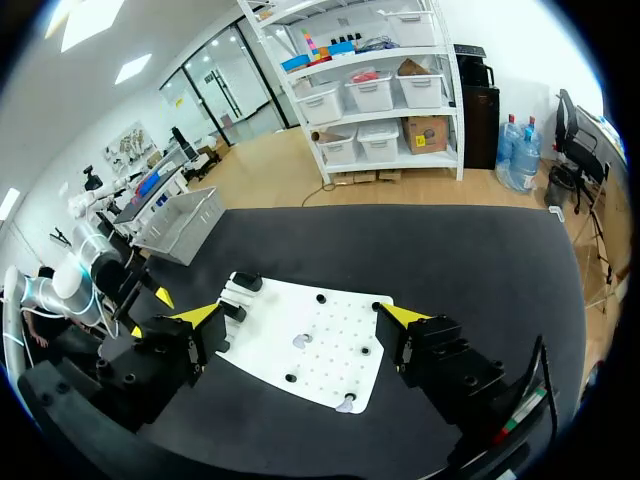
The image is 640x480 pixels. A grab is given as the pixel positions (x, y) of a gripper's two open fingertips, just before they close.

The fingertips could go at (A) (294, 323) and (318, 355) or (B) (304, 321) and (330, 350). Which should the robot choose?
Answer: A

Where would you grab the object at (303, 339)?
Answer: [[285, 348], [322, 331]]

